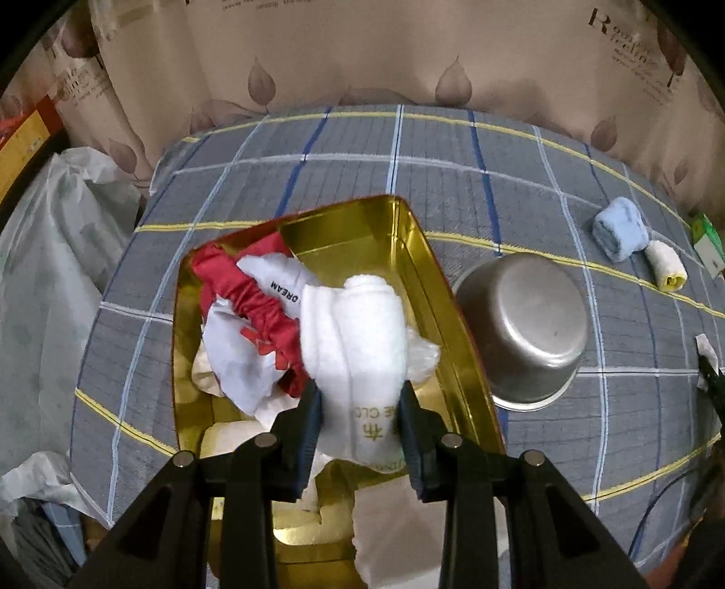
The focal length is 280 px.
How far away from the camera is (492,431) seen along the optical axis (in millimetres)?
124

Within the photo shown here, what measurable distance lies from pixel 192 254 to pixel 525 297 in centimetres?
23.4

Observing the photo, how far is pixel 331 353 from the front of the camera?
0.372 ft

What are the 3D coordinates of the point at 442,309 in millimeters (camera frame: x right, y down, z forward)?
(52, -2, 165)

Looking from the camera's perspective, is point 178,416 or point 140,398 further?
point 140,398

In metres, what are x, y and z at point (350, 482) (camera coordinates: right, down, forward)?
(-0.005, 0.108, 0.154)

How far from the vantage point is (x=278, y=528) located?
115mm

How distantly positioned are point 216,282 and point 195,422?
9.0cm

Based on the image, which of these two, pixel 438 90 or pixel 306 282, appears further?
pixel 438 90

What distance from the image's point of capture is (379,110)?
12.52 inches

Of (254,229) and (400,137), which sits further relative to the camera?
(400,137)

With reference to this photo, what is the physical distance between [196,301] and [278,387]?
94mm

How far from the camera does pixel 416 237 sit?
0.586 feet

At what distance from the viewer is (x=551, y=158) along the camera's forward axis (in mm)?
272

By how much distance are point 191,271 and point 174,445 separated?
0.137 meters

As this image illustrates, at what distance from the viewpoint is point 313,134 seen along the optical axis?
1.000 feet

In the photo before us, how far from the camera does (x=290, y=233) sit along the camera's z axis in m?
0.198

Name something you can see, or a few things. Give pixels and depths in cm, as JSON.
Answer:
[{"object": "rolled white towel", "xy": [358, 349], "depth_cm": 10.9}, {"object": "steel bowl", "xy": [521, 326], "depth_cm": 14.9}, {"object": "gold tin", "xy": [408, 254], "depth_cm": 20.0}]
